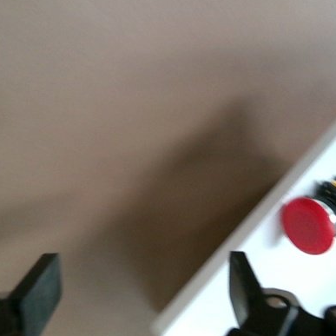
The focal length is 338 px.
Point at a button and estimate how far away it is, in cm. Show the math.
Location: (325, 217)
Opposite edges: (288, 202), (328, 248)
Apparent span = √((328 - 288)² + (248 - 202)²) = 61 px
Real span ≈ 4.5 cm
Depth = focal length × real span / apparent span = 338 × 4.5 / 61 = 24.9 cm
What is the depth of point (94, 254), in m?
0.338
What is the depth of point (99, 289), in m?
0.352
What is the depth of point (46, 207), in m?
0.300
